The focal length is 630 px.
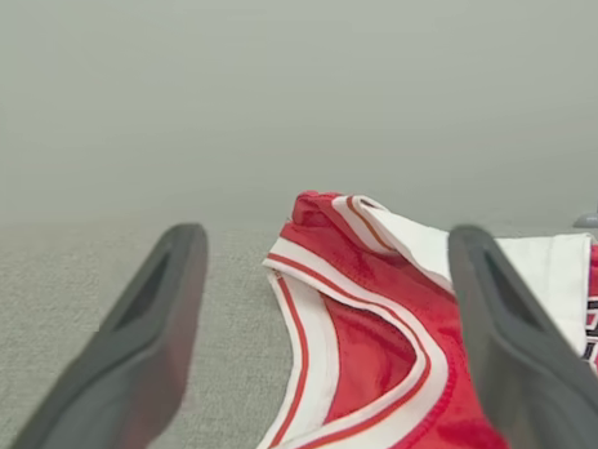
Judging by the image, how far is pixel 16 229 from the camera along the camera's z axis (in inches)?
20.22

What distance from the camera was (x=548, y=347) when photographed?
3.00 inches

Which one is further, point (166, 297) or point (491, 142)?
point (491, 142)

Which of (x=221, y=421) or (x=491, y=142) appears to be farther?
(x=491, y=142)

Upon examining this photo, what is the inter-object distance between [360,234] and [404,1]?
40.4 cm

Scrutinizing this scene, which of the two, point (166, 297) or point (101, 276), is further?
point (101, 276)

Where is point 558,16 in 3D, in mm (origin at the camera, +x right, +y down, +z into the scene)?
(270, -216, 624)

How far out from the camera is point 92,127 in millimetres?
754

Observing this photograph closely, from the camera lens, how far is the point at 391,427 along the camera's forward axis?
254 millimetres

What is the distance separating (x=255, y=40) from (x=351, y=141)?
0.153 meters

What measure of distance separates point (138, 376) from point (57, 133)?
2.449ft

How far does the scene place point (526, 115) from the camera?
0.674 meters

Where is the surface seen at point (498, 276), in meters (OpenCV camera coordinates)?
(0.029, 0.008, 0.089)

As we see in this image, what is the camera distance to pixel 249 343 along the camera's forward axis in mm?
327

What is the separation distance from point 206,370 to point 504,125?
0.497m

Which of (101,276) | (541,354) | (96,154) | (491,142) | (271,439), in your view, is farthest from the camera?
(96,154)

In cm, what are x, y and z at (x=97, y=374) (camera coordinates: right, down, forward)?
(-2.3, 1.8, 7.7)

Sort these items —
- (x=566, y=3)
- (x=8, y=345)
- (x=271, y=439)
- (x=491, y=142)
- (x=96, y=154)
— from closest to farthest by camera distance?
(x=271, y=439) < (x=8, y=345) < (x=566, y=3) < (x=491, y=142) < (x=96, y=154)

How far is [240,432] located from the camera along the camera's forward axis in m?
0.273

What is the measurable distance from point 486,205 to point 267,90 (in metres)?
0.287

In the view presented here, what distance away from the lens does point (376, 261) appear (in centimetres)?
32.8

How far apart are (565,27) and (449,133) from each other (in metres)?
0.163

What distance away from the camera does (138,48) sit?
2.308ft
